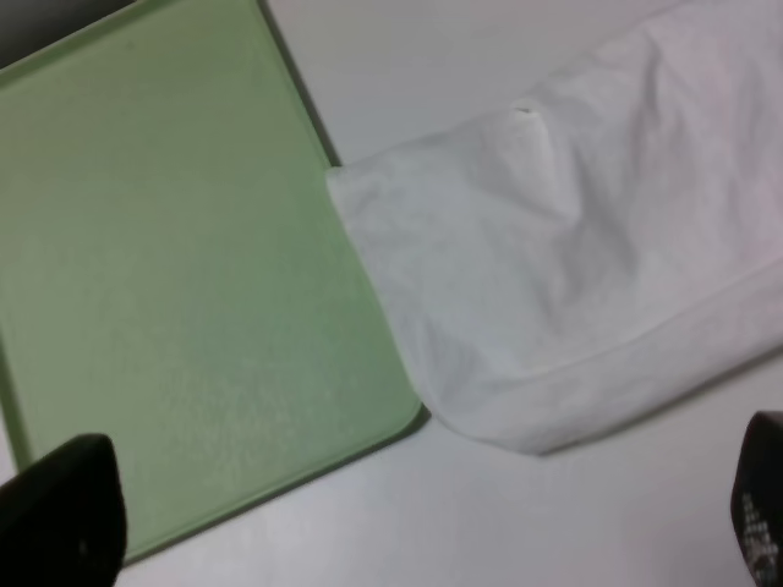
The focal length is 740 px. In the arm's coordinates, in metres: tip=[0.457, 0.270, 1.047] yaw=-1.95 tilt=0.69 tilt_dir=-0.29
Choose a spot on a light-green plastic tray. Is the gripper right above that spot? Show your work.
Light-green plastic tray: pixel (191, 317)
Spot straight below the gripper: (444, 502)
Gap right in the picture ≈ -0.161 m
Gap up in the picture ≈ 0.117 m
Picture right, in the arm's axes = (cos(yaw), sin(yaw)) = (cos(-1.95), sin(-1.95)) = (-0.370, -0.929)
Picture up, in the arm's axes = (-sin(yaw), cos(yaw)) = (0.929, -0.370)
Move = gap right × picture right + gap up × picture up = -0.161 × (-0.370, -0.929) + 0.117 × (0.929, -0.370) = (0.168, 0.106) m
New position = tip + move = (0.457, 0.270) + (0.168, 0.106) = (0.625, 0.376) m
Length of the move = √(0.168² + 0.106²) = 0.199 m
Lined up (within 0.02 m)? 0.199 ≥ 0.02, so no
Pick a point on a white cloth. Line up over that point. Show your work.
White cloth: pixel (569, 251)
Spot straight below the gripper: (444, 502)
Gap right in the picture ≈ 0.080 m
Gap up in the picture ≈ 0.147 m
Picture right, in the arm's axes = (cos(yaw), sin(yaw)) = (cos(-1.95), sin(-1.95)) = (-0.370, -0.929)
Picture up, in the arm's axes = (-sin(yaw), cos(yaw)) = (0.929, -0.370)
Move = gap right × picture right + gap up × picture up = 0.080 × (-0.370, -0.929) + 0.147 × (0.929, -0.370) = (0.107, -0.129) m
New position = tip + move = (0.457, 0.270) + (0.107, -0.129) = (0.564, 0.141) m
Length of the move = √(0.107² + (-0.129)²) = 0.168 m
Lined up already (within 0.02 m)? 0.168 ≥ 0.02, so no
